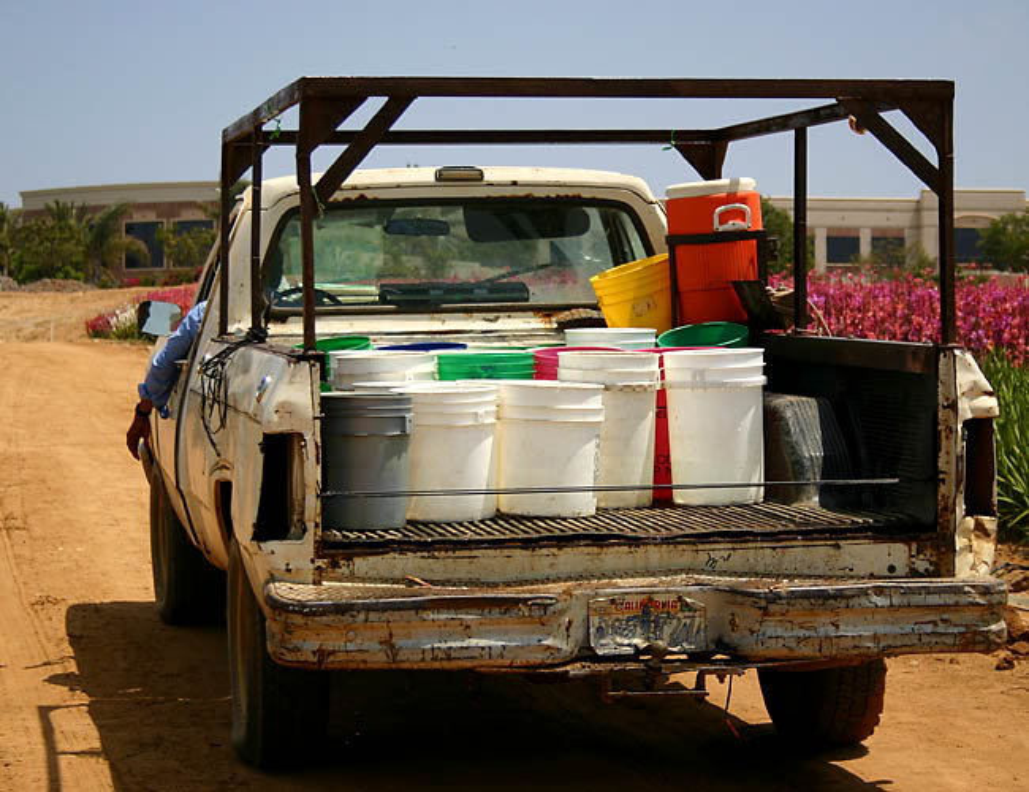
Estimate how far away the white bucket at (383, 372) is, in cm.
523.4
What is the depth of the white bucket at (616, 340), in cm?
598.4
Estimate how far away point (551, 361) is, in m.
5.508
